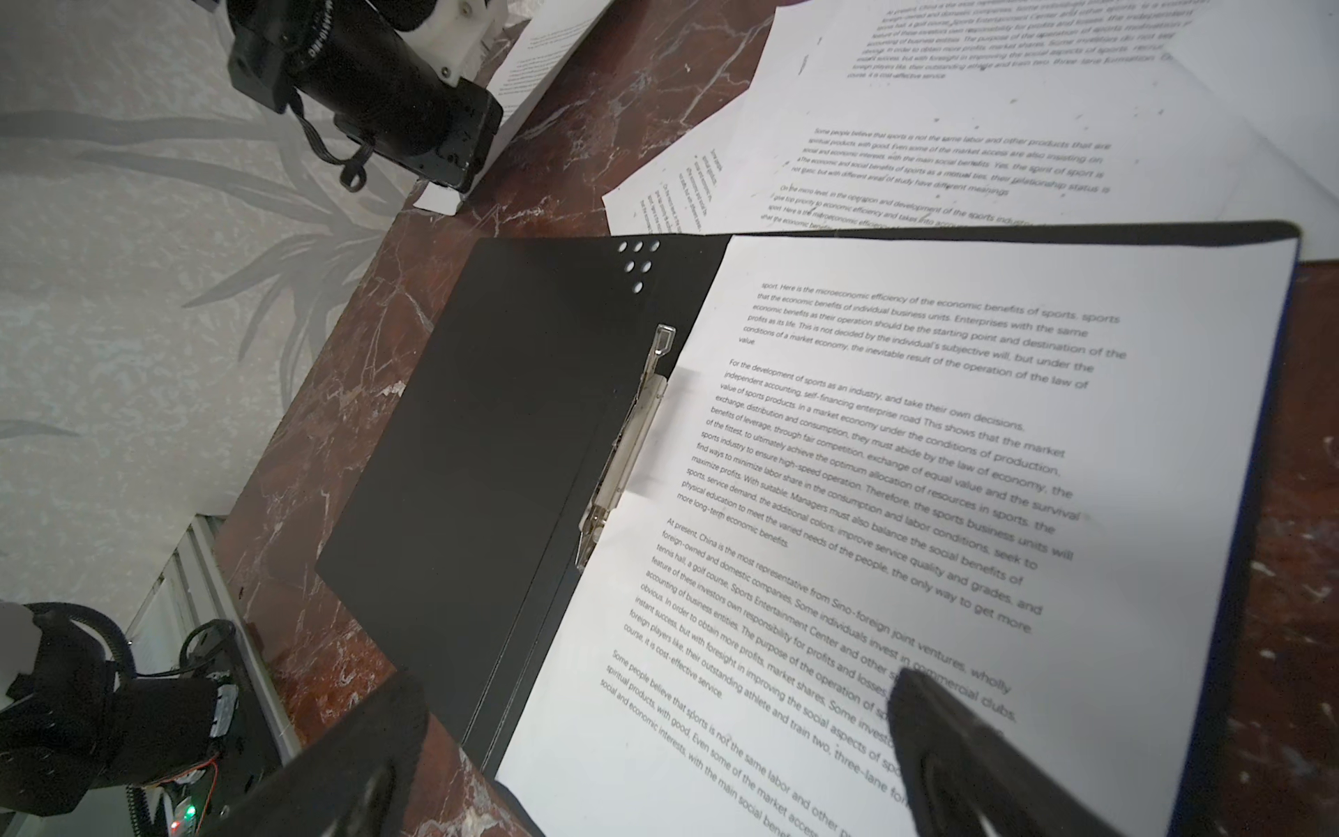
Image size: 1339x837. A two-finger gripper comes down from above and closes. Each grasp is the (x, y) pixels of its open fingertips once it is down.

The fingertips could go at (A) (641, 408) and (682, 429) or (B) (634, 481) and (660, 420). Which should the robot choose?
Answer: A

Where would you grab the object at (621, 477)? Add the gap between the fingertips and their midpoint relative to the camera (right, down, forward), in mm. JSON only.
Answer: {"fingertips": [[616, 535], [676, 372]], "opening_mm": 88, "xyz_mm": [-3, 14, 250]}

